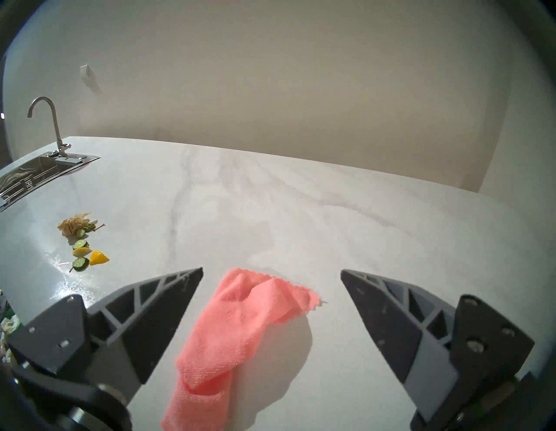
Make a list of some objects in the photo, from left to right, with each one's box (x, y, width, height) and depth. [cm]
- brown vegetable scrap: [58, 213, 40, 24], 36.2 cm
- yellow lemon slice: [72, 247, 20, 11], 33.0 cm
- green cucumber slice: [72, 257, 17, 14], 30.7 cm
- yellow lemon slice: [89, 251, 20, 14], 32.8 cm
- pink cloth: [161, 269, 159, 162], 22.3 cm

